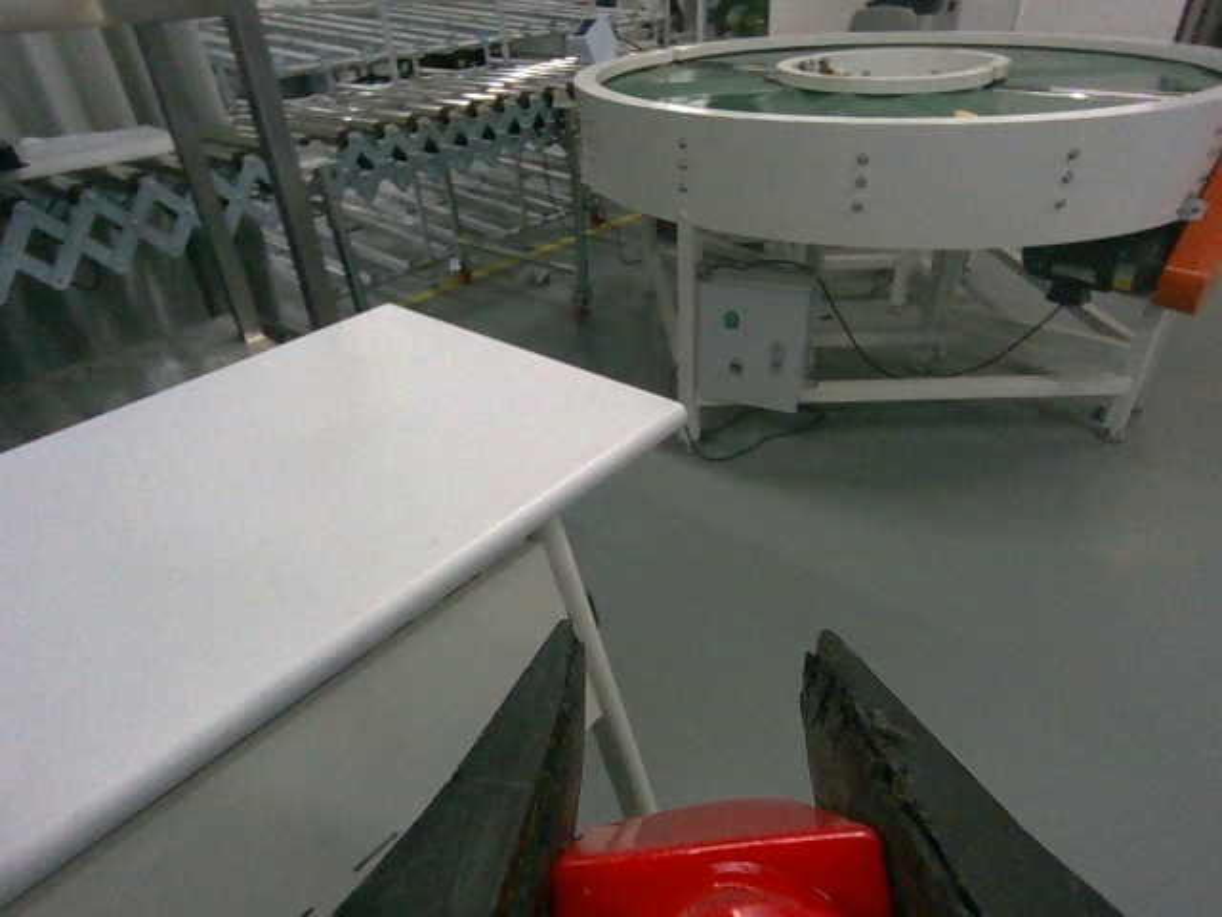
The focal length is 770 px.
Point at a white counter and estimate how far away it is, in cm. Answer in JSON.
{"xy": [251, 497], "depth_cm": 64.2}
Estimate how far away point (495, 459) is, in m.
0.662
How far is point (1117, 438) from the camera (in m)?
1.999
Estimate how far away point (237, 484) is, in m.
0.661
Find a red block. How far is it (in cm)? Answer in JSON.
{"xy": [724, 862], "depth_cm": 6.9}
